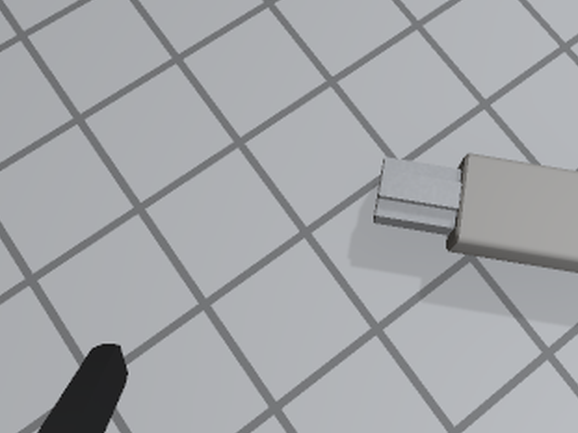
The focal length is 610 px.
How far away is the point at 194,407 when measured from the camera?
0.12 metres

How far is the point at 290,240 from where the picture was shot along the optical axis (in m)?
0.12

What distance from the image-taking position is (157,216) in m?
0.12

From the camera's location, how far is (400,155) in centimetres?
12.4

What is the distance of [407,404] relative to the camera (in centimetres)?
11.3

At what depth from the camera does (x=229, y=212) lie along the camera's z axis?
124 millimetres

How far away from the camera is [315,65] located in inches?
5.12

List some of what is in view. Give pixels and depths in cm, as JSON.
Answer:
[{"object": "plug", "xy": [521, 212], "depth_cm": 10.6}]
